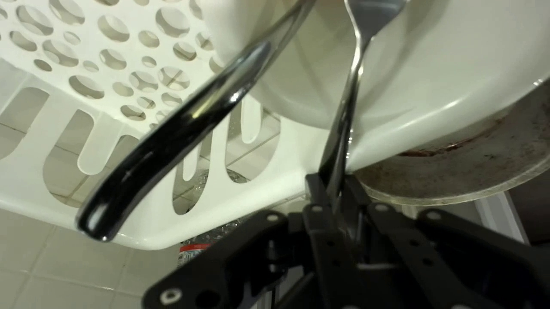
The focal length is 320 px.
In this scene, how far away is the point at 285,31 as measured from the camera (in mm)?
127

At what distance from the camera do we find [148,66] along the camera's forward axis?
0.26 metres

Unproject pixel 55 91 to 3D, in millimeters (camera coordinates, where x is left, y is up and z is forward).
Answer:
(194, 58, 276)

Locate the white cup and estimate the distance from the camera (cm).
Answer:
(464, 46), 12.4 cm

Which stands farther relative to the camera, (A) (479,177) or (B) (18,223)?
(B) (18,223)

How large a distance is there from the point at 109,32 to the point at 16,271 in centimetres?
37.0

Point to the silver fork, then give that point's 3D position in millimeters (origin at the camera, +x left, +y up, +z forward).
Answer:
(353, 81), at (-34, 34, 139)

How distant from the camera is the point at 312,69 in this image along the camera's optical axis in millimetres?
150

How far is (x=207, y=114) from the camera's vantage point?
11.4 centimetres

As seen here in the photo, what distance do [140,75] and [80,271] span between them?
352mm

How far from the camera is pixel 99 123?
29.5cm

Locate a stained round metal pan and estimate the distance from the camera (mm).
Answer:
(456,172), 302 mm

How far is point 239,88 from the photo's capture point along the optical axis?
0.12 m

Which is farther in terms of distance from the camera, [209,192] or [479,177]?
[479,177]

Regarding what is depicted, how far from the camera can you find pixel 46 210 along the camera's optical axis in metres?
0.24

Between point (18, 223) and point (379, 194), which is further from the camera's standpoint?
point (18, 223)

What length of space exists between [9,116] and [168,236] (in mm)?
227

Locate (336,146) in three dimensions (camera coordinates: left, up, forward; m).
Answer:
(-0.029, 0.005, 0.152)

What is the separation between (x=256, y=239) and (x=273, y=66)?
0.251ft

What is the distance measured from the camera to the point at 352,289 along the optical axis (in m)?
0.08
